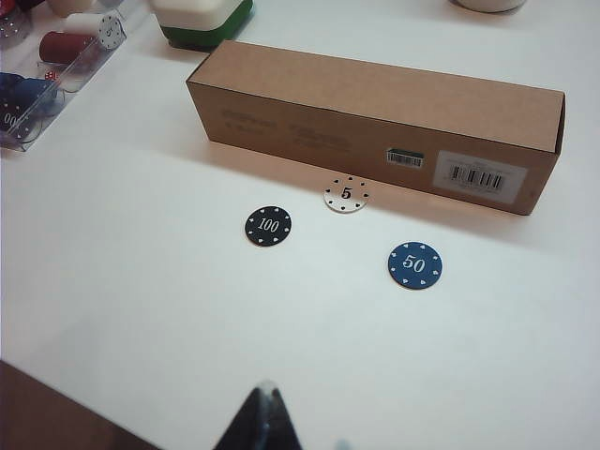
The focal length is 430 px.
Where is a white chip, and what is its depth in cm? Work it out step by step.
Pixel: (347, 194)
Endpoints: (324, 199), (366, 189)
Apparent size = √((366 − 324)² + (199 − 189)²) = 43 px
Real size ≈ 3.6 cm
Distance = focal length × real size ÷ apparent size = 430 × 3.6 ÷ 43 = 36.0 cm
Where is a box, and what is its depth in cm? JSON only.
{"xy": [478, 141], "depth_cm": 29.1}
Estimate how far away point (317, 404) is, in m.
0.27
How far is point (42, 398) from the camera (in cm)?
31.0
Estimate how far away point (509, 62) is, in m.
0.43
